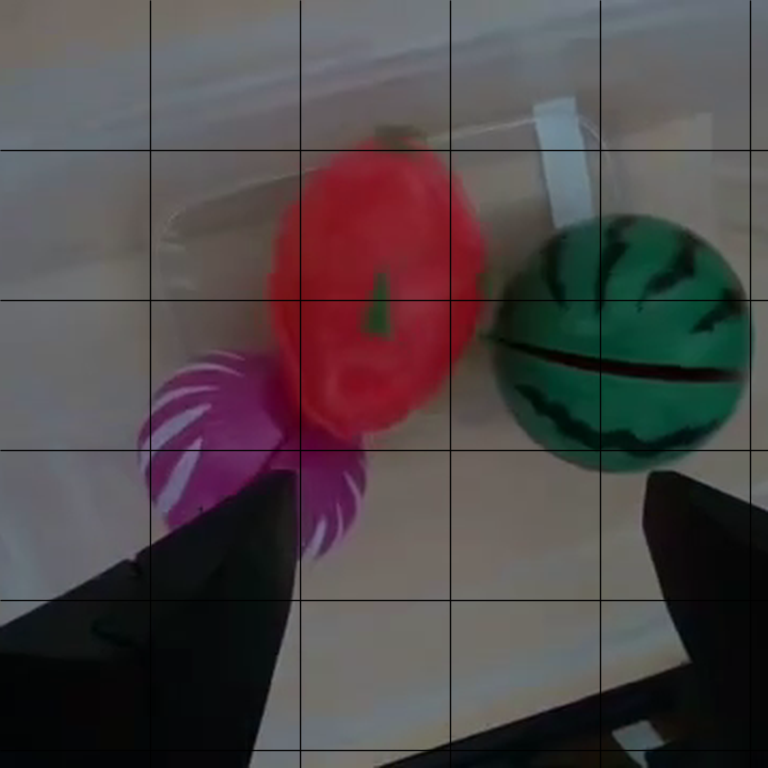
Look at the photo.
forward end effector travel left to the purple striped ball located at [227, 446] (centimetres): 4
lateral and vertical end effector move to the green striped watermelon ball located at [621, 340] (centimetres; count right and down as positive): +3, -2
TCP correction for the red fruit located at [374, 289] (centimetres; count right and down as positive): -2, -3
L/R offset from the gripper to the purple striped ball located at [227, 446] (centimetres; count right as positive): -5
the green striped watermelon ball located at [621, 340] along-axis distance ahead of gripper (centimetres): 4
